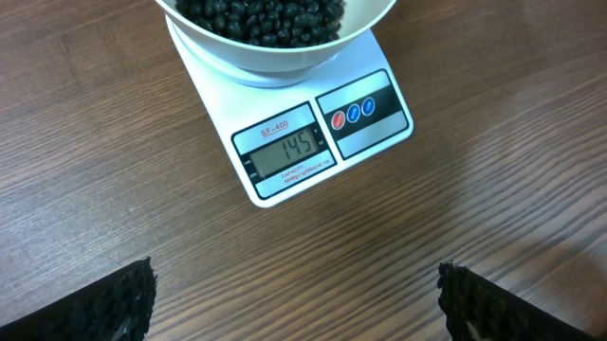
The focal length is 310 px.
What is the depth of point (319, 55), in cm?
17.6
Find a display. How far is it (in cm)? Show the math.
Location: (291, 148)
Edges: (255, 167), (313, 137)
Apparent size = √((313 - 255)² + (167 - 137)²) = 65 px
Real size ≈ 5.1 cm
Distance from the camera = focal length · real size / apparent size = 310 · 5.1 / 65 = 24.3 cm
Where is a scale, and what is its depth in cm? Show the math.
Location: (306, 121)
Edges: (210, 116), (373, 37)
Apparent size = √((373 - 210)² + (116 - 37)²) = 181 px
Real size ≈ 14.9 cm
Distance from the camera = focal length · real size / apparent size = 310 · 14.9 / 181 = 25.5 cm
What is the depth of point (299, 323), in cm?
24.6
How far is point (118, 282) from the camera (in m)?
0.078
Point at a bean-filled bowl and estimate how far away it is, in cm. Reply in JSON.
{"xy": [270, 36], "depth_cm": 20.6}
